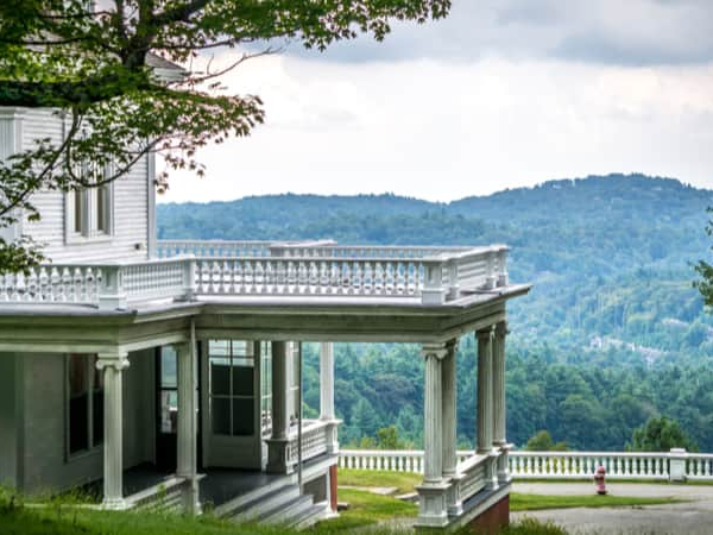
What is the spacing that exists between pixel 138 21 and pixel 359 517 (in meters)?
16.7

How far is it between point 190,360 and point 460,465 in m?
5.33

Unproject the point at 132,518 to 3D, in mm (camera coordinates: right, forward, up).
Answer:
(-2781, 18481, -3121)

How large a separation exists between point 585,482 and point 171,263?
20.9m

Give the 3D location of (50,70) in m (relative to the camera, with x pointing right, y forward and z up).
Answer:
(-3.86, 18.80, 2.48)

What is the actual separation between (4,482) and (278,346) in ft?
21.1

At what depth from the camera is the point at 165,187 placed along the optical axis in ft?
60.0

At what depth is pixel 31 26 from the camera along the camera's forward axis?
15.9 meters

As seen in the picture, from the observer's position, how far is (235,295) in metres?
24.3

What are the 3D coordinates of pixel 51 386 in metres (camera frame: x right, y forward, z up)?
(-5.14, 25.11, -2.01)

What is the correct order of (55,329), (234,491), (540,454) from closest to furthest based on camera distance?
(55,329), (234,491), (540,454)

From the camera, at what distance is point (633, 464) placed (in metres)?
41.1

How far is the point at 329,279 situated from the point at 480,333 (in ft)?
14.5

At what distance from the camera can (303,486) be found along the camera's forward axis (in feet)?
96.6

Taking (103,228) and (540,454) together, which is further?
(540,454)

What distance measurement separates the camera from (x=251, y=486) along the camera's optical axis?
26966 mm

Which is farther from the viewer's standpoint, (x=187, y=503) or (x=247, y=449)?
(x=247, y=449)

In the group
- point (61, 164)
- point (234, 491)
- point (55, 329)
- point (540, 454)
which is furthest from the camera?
point (540, 454)

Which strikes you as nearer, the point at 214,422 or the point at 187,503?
the point at 187,503

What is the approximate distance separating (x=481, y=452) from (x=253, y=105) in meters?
12.2

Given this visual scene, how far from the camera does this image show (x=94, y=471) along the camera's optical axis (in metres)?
26.4

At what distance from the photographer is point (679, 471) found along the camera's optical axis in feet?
134

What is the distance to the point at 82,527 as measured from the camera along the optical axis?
52.1 feet
